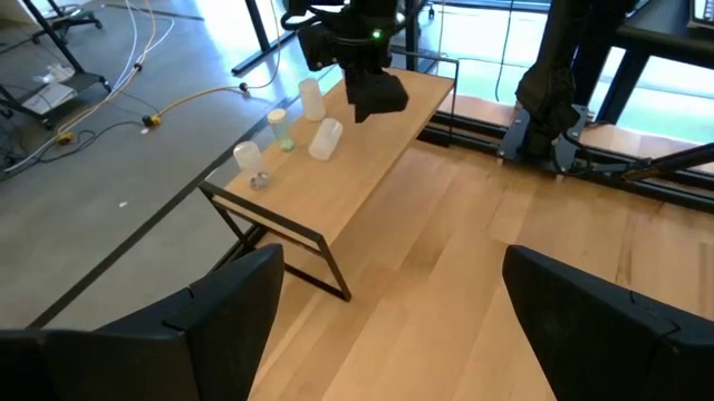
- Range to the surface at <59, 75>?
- 2.80 metres
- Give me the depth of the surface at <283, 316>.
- 0.53 metres
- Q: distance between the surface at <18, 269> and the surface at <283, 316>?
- 2.03 metres
